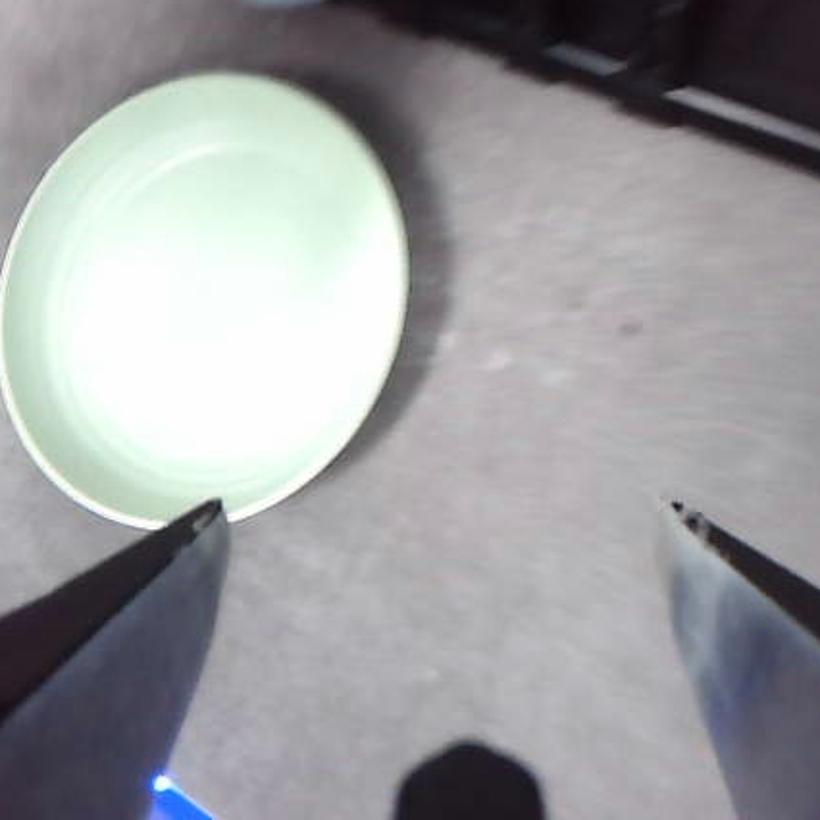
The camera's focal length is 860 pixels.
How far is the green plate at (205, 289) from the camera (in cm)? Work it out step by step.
True span ≈ 20.0 cm
Edges: (96, 513), (306, 93)
Apparent span = sqrt((306 - 96)^2 + (513 - 93)^2) = 470 px
Depth = focal length * true span / apparent span = 860 * 20.0 / 470 = 36.6 cm
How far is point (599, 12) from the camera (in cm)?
35.4
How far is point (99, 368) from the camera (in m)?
0.41
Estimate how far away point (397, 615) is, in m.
0.35
